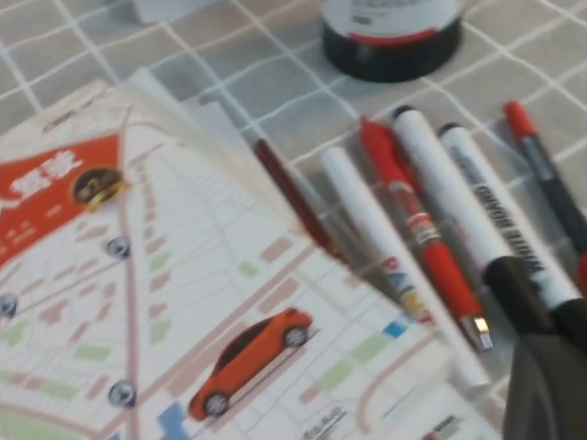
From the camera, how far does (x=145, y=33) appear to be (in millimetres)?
468

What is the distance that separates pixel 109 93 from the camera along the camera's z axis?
0.384 metres

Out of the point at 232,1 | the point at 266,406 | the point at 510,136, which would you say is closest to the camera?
the point at 266,406

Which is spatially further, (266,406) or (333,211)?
(333,211)

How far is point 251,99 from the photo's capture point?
1.373 ft

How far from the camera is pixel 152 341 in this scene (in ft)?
0.941

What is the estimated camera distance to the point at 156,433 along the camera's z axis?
0.860 ft

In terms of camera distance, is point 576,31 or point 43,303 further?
point 576,31

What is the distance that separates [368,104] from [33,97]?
0.199m

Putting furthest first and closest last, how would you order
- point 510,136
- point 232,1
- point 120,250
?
point 232,1 > point 510,136 > point 120,250

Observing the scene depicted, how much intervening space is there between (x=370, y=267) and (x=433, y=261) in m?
0.029

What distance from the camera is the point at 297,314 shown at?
0.287 metres

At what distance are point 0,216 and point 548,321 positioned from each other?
0.791 ft

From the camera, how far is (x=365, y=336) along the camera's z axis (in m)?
0.278

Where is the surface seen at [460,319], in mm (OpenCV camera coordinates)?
(68, 40, 302)

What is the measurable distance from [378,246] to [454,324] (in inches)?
1.91

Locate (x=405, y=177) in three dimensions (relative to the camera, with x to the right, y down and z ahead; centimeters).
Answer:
(5.4, -2.1, 35.9)

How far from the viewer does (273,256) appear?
30.6cm

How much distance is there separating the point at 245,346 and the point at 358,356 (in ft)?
0.140

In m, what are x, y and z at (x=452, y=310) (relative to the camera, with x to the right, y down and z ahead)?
(0.065, 0.037, 0.306)

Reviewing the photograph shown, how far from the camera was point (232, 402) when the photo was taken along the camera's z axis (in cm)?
26.6

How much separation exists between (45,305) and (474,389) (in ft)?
0.572

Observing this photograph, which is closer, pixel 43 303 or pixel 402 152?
pixel 43 303
